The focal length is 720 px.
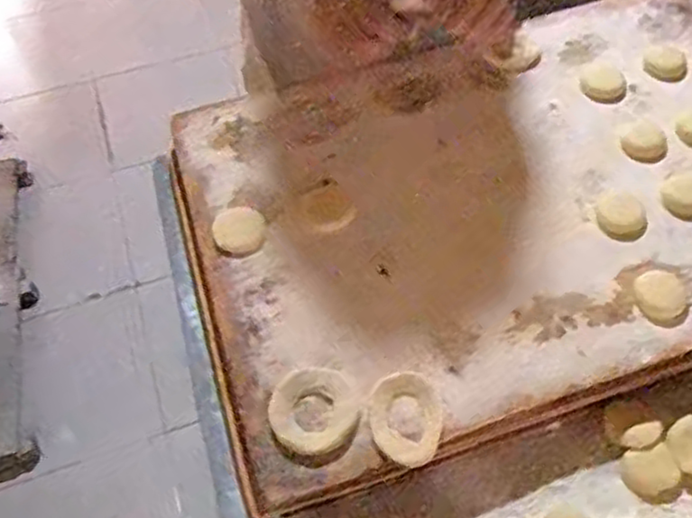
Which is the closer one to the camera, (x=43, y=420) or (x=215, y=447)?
(x=215, y=447)

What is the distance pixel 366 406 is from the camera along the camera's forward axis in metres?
0.558

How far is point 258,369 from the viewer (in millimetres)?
585

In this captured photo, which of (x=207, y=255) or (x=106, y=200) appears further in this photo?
(x=106, y=200)

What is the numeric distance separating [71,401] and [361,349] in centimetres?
127.0

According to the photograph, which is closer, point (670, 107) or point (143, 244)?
point (670, 107)

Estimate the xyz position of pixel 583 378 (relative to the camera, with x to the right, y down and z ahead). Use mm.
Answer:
(191, 96, 563)

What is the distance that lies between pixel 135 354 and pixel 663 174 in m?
1.370

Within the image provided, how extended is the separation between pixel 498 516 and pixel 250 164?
40.0cm

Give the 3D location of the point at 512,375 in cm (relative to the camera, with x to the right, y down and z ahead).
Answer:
(13.4, 9.3, 56.7)

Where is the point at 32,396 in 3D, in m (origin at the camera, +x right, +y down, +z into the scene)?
(-0.696, 0.308, 1.660)

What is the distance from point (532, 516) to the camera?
54.7 cm

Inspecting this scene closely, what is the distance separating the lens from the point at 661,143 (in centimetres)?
68.0

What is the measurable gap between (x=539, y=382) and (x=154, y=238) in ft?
4.995

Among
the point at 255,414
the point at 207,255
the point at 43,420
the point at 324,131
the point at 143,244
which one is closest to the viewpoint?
the point at 255,414

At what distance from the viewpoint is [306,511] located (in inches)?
21.78

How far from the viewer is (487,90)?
75.4 centimetres

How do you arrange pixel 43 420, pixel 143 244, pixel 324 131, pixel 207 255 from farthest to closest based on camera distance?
1. pixel 143 244
2. pixel 43 420
3. pixel 324 131
4. pixel 207 255

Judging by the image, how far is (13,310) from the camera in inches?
70.24

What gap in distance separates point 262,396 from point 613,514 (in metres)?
0.288

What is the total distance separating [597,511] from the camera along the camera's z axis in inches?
21.48

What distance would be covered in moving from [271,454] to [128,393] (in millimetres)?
1233

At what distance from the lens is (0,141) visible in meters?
2.217
